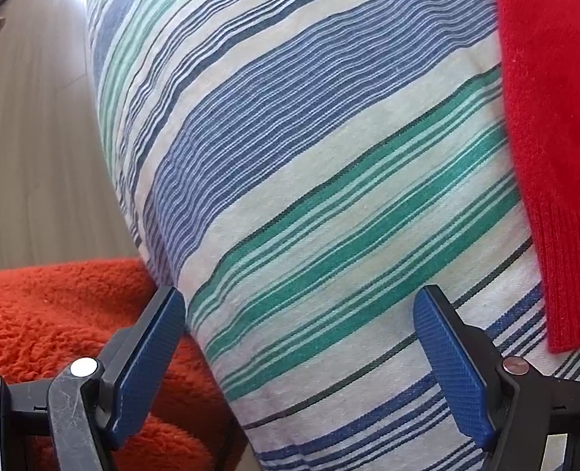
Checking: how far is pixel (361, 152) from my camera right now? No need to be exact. 0.12 m
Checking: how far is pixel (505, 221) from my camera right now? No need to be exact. 0.10 m
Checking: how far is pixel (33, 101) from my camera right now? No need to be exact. 0.83 m
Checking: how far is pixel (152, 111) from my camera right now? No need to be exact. 0.17 m
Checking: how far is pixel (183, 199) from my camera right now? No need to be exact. 0.15 m
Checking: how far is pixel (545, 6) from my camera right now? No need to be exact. 0.12 m
